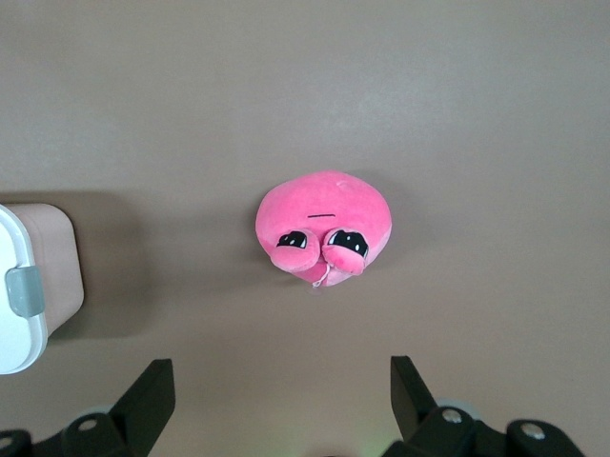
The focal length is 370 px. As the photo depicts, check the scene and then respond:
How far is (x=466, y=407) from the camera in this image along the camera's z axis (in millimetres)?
655

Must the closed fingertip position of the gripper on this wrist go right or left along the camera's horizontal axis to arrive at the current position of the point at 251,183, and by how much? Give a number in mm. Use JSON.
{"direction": "left", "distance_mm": 79}

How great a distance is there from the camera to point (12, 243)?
1.502 ft

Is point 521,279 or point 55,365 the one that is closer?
point 521,279

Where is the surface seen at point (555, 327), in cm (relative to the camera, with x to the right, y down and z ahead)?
(42.4, 16.8, 62.5)

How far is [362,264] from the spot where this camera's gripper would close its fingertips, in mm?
264

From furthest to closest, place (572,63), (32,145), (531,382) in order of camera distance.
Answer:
(531,382)
(32,145)
(572,63)

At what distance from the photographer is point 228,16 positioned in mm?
542

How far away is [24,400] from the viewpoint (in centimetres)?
67.8

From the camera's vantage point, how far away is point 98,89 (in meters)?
0.566

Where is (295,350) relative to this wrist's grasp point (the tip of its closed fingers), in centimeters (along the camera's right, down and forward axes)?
(-0.9, 15.2, 48.2)

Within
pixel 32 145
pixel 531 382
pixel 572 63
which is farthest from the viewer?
pixel 531 382

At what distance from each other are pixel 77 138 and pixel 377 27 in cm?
49.6

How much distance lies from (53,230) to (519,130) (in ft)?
2.367

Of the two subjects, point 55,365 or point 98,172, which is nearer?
point 98,172

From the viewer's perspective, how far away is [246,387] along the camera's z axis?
2.171 feet

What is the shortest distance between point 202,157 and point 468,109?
41.9 cm

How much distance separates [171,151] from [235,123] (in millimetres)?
114

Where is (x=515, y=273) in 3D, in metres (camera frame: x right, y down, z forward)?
(0.345, 0.073, 0.609)

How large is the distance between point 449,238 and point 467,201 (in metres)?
0.066

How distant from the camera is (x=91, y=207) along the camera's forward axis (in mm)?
603

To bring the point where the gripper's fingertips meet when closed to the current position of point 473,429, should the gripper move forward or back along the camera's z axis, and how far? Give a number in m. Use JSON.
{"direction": "back", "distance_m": 0.064}

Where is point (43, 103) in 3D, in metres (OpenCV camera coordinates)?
(-0.413, -0.199, 0.572)

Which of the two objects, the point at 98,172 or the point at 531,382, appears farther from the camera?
the point at 531,382

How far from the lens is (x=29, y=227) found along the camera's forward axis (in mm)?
491

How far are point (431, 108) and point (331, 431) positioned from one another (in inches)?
23.19

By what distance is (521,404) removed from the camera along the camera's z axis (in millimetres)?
655
